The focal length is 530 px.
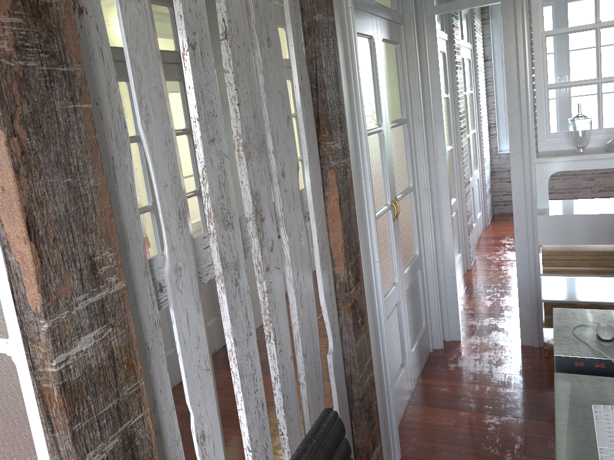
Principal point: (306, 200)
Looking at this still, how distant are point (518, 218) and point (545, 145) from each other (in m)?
0.55

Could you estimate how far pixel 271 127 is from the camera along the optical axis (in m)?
1.63

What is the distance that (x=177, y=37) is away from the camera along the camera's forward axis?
3.63 metres

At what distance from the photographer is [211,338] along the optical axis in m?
3.85

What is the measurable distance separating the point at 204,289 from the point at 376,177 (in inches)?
69.9

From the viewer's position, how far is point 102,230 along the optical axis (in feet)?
3.11

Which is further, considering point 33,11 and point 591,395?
point 591,395

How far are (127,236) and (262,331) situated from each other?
3.24m

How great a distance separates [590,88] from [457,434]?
2212 millimetres

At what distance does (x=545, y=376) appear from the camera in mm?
3038

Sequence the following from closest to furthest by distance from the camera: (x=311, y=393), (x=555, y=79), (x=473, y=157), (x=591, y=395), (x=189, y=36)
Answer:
(x=189, y=36), (x=591, y=395), (x=311, y=393), (x=555, y=79), (x=473, y=157)

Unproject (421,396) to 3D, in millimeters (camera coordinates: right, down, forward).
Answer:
(648, 1106, 2995)

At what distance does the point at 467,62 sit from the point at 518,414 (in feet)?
13.3

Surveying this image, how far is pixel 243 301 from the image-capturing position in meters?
1.44

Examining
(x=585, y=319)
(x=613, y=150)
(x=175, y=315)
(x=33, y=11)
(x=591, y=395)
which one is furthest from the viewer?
(x=613, y=150)

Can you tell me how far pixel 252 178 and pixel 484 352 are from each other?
2.51m

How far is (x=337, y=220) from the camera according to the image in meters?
2.01

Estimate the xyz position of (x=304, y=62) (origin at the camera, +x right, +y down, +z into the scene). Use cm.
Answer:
(-1, -48, 187)

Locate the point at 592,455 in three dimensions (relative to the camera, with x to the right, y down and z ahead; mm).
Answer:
(713, 638, 1327)

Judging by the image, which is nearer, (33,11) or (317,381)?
(33,11)

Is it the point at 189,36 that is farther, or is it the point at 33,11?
the point at 189,36

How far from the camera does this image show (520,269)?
10.9 feet

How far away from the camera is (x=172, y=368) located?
3442 mm
